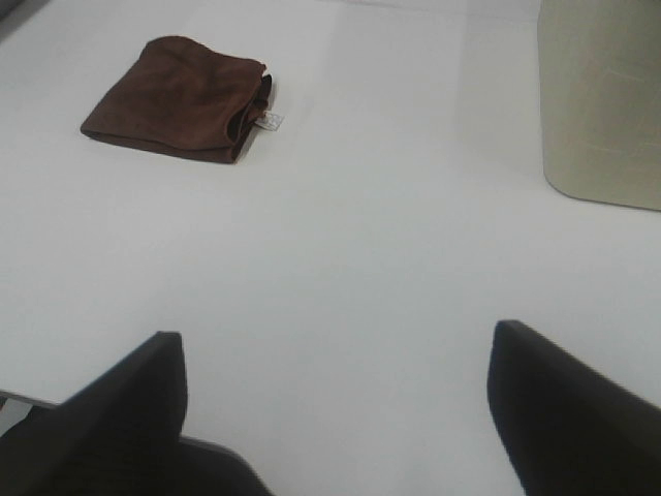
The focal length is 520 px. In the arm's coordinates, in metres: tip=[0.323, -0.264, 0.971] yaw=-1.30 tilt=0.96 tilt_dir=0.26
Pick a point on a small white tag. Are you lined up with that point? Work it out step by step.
Small white tag: at (271, 121)
Going straight down, the gripper lands: below the picture
Error right in the picture ≈ -0.046 m
Error up in the picture ≈ 0.344 m
Picture right, in the arm's axes = (cos(yaw), sin(yaw)) = (cos(-1.30), sin(-1.30)) = (0.267, -0.964)
Picture up, in the arm's axes = (-sin(yaw), cos(yaw)) = (0.964, 0.267)
Move = error right × picture right + error up × picture up = -0.046 × (0.267, -0.964) + 0.344 × (0.964, 0.267) = (0.319, 0.136) m
Goal = tip + move = (0.323, -0.264) + (0.319, 0.136) = (0.642, -0.128) m
Length of the move = √(0.319² + 0.136²) = 0.347 m
Lined up (within 0.02 m)? 0.347 ≥ 0.02, so no
